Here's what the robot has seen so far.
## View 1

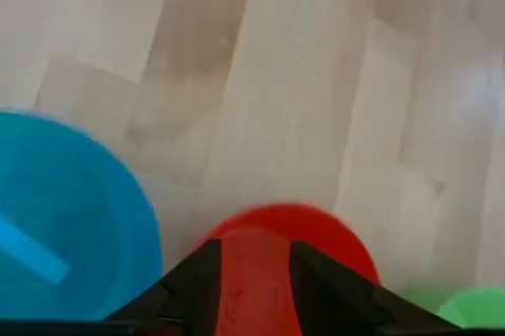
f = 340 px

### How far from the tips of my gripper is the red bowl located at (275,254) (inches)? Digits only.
4.2

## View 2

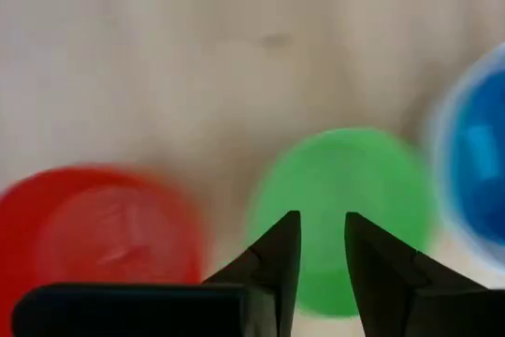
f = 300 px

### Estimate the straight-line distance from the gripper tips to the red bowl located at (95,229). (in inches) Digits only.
6.6

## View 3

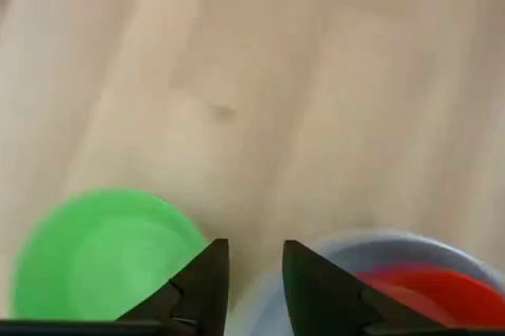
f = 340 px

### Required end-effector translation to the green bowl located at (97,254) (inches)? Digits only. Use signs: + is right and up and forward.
-3.8, -2.6, 4.5

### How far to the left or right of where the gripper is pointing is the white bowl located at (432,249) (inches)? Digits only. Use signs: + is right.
4.5

